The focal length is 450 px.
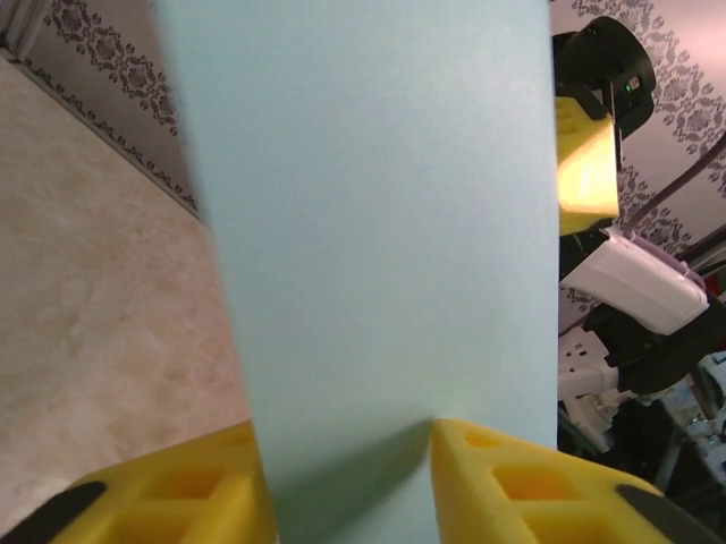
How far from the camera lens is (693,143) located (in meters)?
0.65

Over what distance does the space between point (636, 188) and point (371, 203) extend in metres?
0.75

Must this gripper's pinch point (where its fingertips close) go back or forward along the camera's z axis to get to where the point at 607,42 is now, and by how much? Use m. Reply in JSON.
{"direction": "forward", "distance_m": 0.129}

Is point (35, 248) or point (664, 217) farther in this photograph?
point (664, 217)

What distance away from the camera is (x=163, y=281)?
1.813 ft

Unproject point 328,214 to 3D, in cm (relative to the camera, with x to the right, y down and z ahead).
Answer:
(-0.5, -1.0, 7.4)

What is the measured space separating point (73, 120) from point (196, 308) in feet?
1.10

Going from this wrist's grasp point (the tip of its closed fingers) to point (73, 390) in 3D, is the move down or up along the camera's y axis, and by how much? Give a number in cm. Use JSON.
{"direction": "down", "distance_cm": 6.7}

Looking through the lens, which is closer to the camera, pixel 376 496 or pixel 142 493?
pixel 142 493

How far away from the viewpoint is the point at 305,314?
73 mm

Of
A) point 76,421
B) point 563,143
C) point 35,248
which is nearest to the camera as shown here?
point 563,143

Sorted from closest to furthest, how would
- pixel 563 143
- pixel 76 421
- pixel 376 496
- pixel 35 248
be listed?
pixel 376 496
pixel 563 143
pixel 76 421
pixel 35 248

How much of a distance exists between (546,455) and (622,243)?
348mm

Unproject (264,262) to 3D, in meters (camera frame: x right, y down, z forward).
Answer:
(-0.014, -0.002, 0.069)

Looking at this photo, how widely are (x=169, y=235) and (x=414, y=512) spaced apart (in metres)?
0.60

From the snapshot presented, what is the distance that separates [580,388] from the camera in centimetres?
46.3

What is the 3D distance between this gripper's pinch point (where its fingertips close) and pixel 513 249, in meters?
0.05

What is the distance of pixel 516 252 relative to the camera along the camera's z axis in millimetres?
102

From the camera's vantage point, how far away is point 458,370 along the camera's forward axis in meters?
0.09

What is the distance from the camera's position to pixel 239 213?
0.216 ft

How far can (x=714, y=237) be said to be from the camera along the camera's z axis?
2.324 ft

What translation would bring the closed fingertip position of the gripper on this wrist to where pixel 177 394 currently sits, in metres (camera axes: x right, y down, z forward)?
(-0.186, 0.090, 0.369)

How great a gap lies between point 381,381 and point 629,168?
73.3 cm

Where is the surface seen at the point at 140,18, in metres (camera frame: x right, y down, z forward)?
(-0.317, -0.378, 0.648)

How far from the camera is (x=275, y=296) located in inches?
2.76

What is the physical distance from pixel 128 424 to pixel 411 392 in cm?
40.1

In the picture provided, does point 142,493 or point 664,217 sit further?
point 664,217
